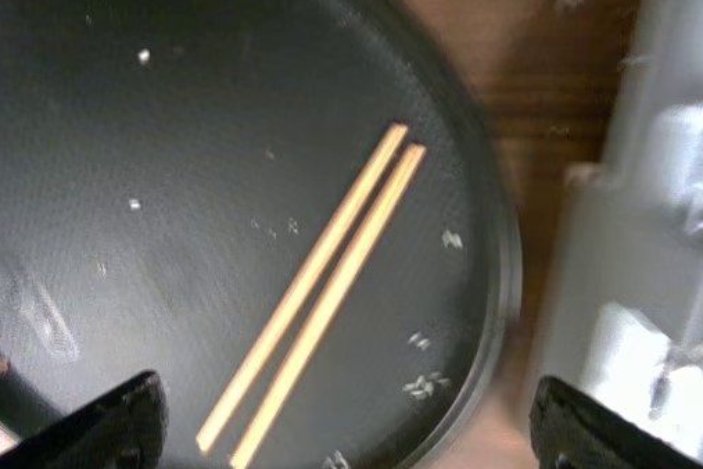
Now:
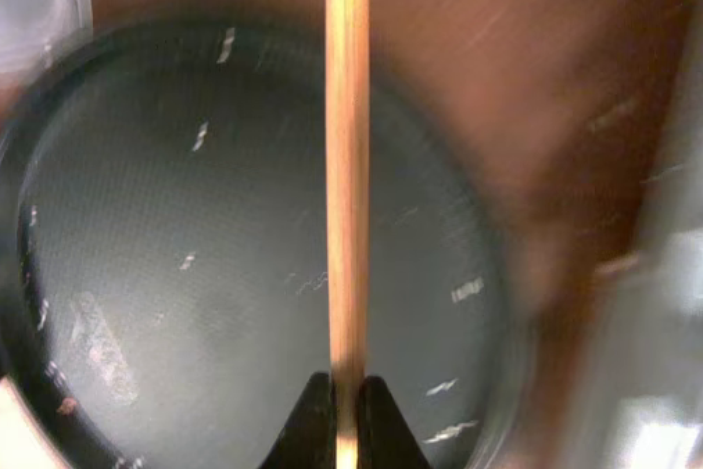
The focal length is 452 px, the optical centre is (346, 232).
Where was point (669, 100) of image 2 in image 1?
out of view
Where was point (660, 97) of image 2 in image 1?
out of view
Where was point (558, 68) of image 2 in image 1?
out of view
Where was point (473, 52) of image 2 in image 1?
out of view
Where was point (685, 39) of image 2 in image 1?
out of view
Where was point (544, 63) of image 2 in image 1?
out of view
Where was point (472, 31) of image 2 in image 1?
out of view
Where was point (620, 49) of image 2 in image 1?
out of view
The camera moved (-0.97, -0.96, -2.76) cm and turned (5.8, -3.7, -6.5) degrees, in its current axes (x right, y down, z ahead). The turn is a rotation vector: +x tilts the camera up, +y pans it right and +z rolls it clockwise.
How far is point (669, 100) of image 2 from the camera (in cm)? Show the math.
Match in image 1: out of view, so can't triangulate
Estimated depth ≈ 20.8 cm
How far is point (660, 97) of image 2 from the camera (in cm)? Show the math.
Match in image 1: out of view, so can't triangulate
Estimated depth ≈ 20.9 cm
